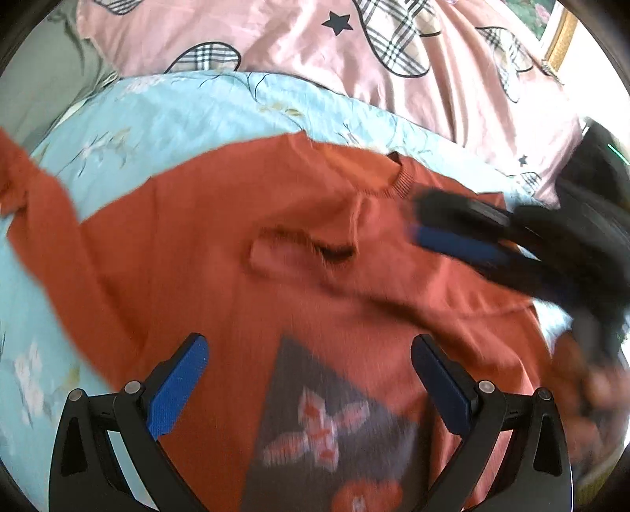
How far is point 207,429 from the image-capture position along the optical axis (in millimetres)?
110

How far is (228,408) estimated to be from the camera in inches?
4.69

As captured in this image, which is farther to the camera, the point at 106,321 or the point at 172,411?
the point at 106,321

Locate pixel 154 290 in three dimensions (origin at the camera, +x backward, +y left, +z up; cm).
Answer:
(-14.9, 11.3, -1.8)

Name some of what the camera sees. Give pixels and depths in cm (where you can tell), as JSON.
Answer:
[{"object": "light blue floral bed cover", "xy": [165, 117], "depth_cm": 23.8}, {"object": "pink patterned quilt", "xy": [393, 51]}, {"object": "rust-orange knitted sweater", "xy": [221, 236], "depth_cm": 17.6}]

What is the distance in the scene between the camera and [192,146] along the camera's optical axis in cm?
23.1

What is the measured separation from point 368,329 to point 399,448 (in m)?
0.10

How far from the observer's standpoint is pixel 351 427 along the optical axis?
0.14m

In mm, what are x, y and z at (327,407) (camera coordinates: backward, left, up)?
(-140, -11, -94)

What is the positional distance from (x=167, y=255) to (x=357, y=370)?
0.543 ft

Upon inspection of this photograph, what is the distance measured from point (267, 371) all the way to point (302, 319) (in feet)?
0.13

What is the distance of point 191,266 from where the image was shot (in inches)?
6.18

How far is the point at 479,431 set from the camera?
43 mm

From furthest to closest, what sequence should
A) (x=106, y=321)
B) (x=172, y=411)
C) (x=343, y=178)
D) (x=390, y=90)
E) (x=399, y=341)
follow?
(x=390, y=90) > (x=343, y=178) > (x=399, y=341) > (x=106, y=321) > (x=172, y=411)

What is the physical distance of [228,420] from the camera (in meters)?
0.12

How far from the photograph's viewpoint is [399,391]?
0.16 m

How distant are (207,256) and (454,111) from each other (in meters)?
0.53

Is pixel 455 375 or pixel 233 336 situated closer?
pixel 455 375
